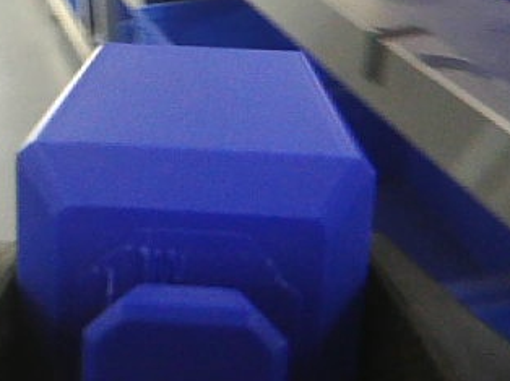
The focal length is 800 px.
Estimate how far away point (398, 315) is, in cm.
9.9
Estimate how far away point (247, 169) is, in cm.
10.6
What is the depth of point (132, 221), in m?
0.105
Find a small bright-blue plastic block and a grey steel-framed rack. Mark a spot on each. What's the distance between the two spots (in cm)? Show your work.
Small bright-blue plastic block: at (192, 203), depth ≈ 10.4 cm
Grey steel-framed rack: at (476, 141), depth ≈ 50.0 cm
Difference across the image ≈ 18.2 cm
Depth difference = 50.0 − 10.4 = 39.6 cm
Distance = √(difference across the image² + depth difference²) = √(18.2² + 39.6²) = 43.6 cm
